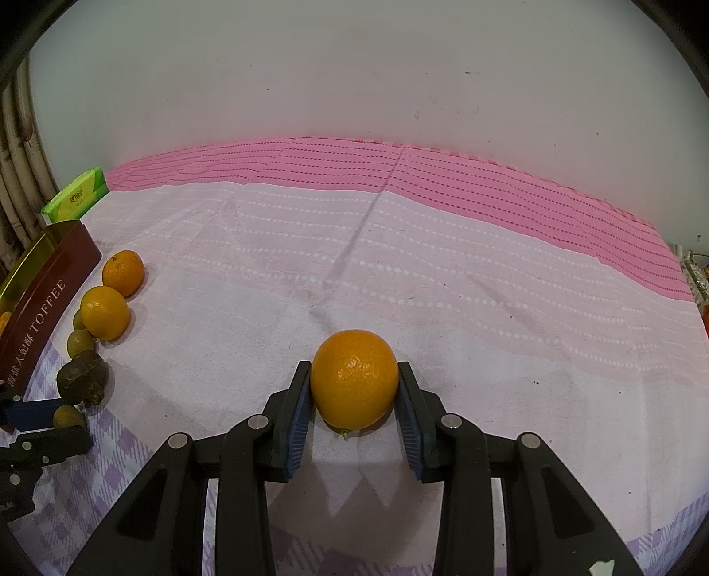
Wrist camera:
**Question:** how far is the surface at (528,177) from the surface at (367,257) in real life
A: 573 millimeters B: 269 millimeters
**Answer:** B

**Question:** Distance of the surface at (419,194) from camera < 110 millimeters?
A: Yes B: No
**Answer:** B

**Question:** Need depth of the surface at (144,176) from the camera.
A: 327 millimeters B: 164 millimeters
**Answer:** A

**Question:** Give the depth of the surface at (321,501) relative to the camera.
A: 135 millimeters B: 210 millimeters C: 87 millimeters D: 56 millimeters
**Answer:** C

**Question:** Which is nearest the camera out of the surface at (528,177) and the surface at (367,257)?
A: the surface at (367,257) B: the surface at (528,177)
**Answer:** A

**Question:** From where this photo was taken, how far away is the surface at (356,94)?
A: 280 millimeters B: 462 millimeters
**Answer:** A

